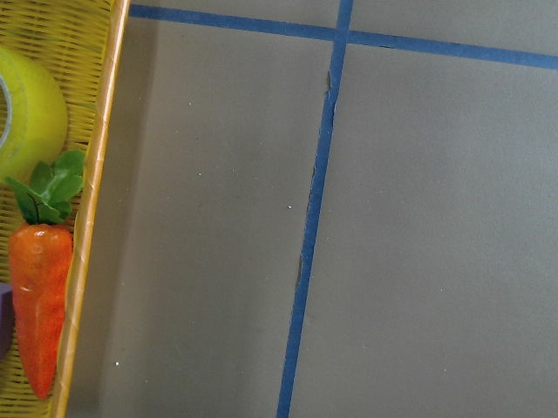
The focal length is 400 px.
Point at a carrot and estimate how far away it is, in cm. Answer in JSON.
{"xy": [39, 246], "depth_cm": 29.2}
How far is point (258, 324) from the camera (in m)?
0.328
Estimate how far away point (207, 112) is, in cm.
32.5
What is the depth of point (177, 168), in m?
0.327
